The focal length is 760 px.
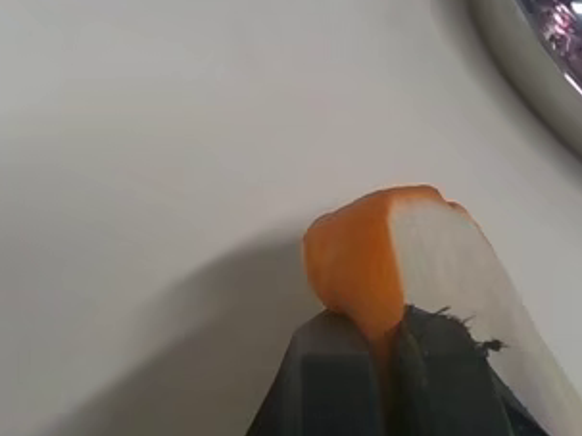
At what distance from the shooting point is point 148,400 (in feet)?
0.359

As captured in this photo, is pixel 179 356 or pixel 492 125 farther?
pixel 492 125

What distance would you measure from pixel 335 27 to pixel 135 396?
127 millimetres

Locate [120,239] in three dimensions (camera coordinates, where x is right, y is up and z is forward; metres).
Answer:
(-0.027, -0.003, 0.122)

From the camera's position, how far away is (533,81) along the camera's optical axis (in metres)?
0.248

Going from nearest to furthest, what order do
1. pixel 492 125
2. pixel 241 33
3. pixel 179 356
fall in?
pixel 179 356 < pixel 241 33 < pixel 492 125

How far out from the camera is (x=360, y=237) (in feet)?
0.336

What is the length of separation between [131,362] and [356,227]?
0.038 metres

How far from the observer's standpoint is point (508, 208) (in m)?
0.213

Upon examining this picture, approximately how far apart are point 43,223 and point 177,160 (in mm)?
31

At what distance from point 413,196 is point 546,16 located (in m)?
0.210

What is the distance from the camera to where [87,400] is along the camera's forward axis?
10.5 cm

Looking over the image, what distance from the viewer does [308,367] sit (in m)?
0.076

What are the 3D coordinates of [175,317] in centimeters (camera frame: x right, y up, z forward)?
(-1.8, -1.6, 12.0)

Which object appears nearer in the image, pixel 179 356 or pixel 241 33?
pixel 179 356

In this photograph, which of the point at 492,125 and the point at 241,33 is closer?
the point at 241,33

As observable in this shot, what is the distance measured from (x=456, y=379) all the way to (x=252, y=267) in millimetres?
67

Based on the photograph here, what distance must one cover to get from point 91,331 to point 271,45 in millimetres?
93

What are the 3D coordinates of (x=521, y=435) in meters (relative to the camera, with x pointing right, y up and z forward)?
(0.021, -0.020, 0.068)

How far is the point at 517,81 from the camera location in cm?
25.4

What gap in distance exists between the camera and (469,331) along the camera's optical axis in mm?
92

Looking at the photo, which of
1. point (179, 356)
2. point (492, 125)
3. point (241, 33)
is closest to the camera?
point (179, 356)

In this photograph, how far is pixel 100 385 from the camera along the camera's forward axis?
0.351 feet
